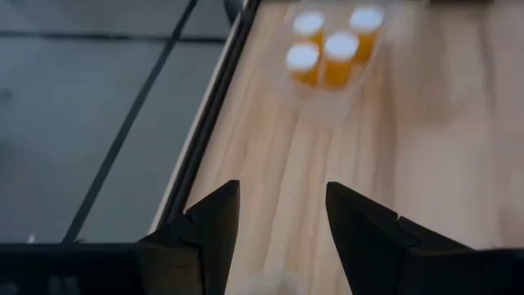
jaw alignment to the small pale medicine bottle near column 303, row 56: 4.4 cm to the right, 5.1 cm up
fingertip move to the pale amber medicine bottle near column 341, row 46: 9.5 cm to the right, 6.5 cm up, 29.4 cm forward
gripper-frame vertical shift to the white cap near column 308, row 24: 9.8 cm up
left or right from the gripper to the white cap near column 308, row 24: right
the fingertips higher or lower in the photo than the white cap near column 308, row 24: lower
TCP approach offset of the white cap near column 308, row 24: 34.0 cm
